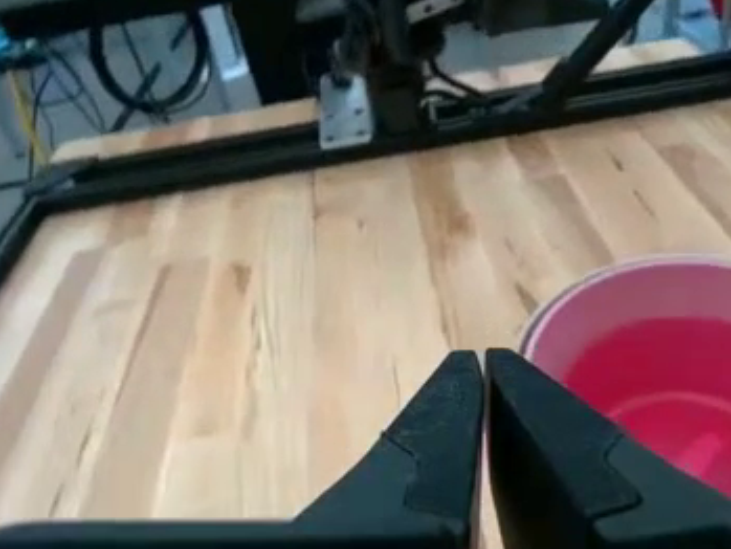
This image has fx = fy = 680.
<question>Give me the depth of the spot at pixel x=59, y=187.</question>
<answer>70.3 centimetres from the camera.</answer>
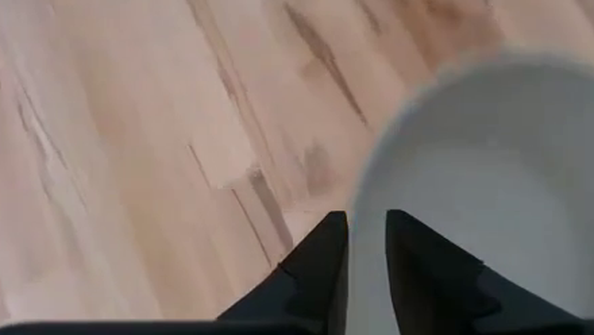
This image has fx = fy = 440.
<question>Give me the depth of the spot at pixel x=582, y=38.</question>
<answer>25.2 centimetres from the camera.</answer>
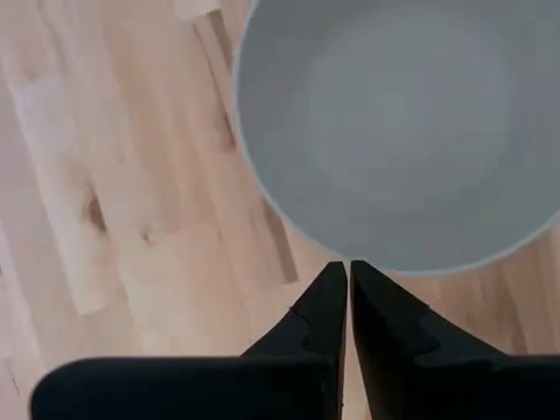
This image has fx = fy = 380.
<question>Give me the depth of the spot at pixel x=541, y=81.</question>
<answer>19.5 centimetres from the camera.</answer>
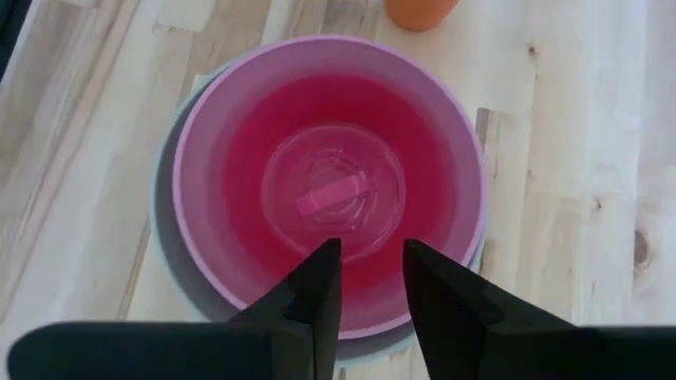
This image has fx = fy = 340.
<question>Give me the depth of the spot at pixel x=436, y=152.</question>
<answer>19.0 centimetres from the camera.</answer>
